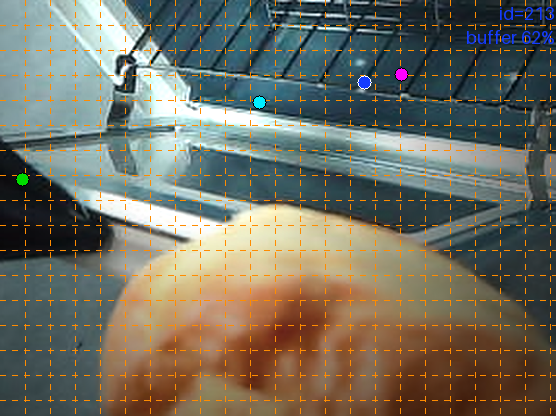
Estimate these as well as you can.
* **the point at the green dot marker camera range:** 35 centimeters
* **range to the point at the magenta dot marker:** 50 centimeters
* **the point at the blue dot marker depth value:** 51 centimeters
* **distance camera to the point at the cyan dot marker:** 54 centimeters
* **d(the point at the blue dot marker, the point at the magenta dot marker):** 2 centimeters
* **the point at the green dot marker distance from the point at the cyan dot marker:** 22 centimeters
